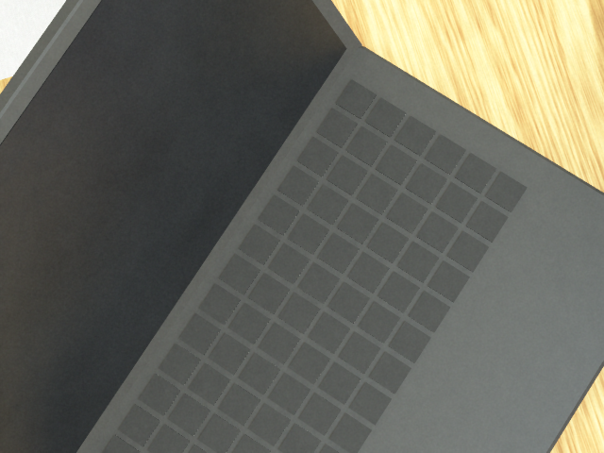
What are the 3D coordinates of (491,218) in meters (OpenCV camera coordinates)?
(0.100, -0.004, 0.617)

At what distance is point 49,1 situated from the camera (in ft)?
5.30

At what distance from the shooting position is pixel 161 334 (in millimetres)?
615

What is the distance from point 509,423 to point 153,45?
0.27m

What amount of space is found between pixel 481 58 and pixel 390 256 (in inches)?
4.87

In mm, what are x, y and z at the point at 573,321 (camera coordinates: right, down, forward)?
(141, 49, 607)

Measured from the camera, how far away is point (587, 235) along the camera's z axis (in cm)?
61.4

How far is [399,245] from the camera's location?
61.7cm

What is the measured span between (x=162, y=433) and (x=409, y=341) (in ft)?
0.45

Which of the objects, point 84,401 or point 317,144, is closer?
point 84,401

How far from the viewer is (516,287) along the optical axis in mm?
611

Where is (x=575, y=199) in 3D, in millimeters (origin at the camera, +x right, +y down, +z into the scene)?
(145, -14, 617)

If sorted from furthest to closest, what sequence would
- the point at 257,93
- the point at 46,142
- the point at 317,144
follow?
the point at 317,144 > the point at 257,93 > the point at 46,142

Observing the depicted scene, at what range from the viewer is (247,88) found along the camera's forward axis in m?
0.58

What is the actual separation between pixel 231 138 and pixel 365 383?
0.476 feet

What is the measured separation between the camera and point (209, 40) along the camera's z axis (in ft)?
1.77

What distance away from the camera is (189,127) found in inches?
21.92

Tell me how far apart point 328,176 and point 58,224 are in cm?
16.6

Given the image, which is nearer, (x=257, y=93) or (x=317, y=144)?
(x=257, y=93)

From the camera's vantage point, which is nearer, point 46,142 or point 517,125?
point 46,142

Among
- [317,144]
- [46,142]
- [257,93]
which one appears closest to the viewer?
[46,142]

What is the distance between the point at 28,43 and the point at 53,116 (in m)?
1.17

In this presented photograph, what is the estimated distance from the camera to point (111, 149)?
1.714ft
